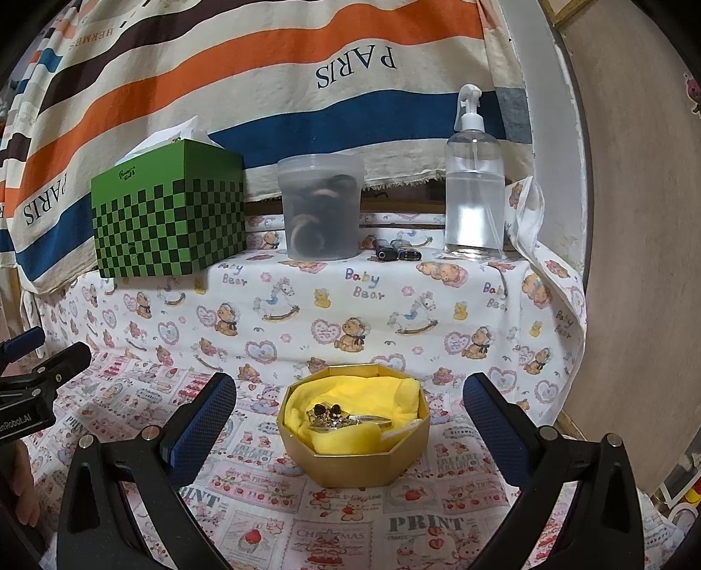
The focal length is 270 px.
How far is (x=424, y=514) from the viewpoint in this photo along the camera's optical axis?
0.124 m

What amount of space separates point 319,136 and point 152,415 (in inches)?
15.17

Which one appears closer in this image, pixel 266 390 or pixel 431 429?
pixel 431 429

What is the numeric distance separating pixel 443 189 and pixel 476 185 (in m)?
0.118

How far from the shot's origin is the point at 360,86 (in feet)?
0.839

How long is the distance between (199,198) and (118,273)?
0.143 meters

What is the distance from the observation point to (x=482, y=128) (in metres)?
0.240

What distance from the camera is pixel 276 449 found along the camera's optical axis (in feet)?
0.646

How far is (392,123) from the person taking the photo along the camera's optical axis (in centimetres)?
27.2

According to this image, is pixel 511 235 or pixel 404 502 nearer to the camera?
pixel 404 502

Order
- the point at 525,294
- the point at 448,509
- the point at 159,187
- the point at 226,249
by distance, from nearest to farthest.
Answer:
the point at 448,509 < the point at 159,187 < the point at 525,294 < the point at 226,249

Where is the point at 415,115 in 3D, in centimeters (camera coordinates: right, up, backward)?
(7.7, 20.3, -27.2)

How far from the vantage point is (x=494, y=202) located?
25.8 cm

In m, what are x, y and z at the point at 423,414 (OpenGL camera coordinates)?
(0.059, -0.103, -0.196)

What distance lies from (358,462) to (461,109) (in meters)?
0.368

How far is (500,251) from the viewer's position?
0.881 feet

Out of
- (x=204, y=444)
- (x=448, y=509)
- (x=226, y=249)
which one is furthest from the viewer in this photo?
(x=226, y=249)

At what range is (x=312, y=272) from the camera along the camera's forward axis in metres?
0.244

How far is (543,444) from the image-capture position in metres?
0.053

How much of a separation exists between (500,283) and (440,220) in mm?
137

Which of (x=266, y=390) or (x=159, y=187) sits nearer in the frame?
(x=159, y=187)

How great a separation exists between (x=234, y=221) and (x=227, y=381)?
26.8 cm

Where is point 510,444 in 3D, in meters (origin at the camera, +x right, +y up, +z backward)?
(0.050, -0.049, -0.063)
